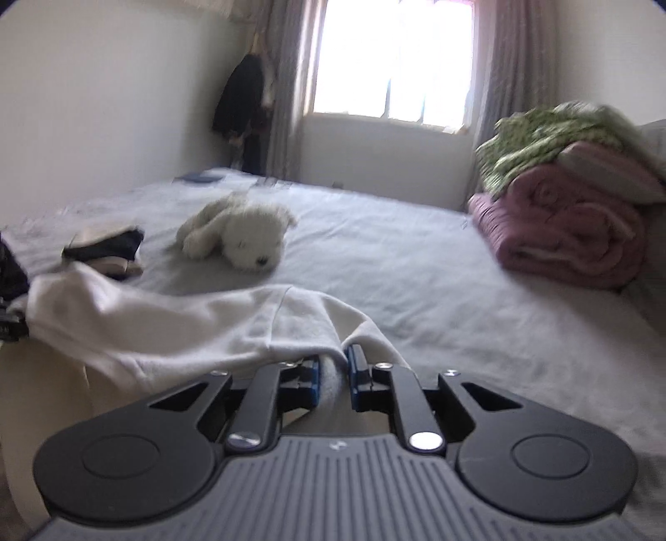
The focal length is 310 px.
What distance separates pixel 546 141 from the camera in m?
0.660

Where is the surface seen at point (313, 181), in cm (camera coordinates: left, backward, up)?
(18.7, -253.9, 80.4)

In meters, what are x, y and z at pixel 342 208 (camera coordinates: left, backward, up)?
(-0.027, -1.108, 0.246)

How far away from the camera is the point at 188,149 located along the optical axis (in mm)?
2079

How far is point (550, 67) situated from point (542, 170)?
1.890 meters

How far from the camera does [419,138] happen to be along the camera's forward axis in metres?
2.160

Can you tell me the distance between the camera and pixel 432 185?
2.227 m

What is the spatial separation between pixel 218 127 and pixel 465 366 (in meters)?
2.538

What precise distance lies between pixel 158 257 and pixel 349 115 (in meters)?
2.187

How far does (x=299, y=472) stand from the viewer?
4.8 centimetres

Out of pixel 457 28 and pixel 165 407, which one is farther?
pixel 457 28

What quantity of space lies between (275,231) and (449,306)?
12.92 inches

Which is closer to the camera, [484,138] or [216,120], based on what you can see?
[484,138]

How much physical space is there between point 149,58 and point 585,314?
2504 millimetres

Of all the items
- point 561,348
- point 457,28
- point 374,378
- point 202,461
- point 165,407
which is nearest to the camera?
point 202,461

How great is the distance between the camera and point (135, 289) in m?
0.428

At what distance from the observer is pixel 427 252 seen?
75.2cm

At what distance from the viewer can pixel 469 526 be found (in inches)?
1.29

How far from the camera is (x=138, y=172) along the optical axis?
1714 millimetres

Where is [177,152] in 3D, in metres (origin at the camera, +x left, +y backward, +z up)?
(1.192, -1.983, 0.932)

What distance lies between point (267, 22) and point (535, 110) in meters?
2.459

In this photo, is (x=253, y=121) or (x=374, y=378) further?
(x=253, y=121)

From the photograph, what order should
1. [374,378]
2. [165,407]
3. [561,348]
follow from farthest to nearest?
1. [561,348]
2. [374,378]
3. [165,407]
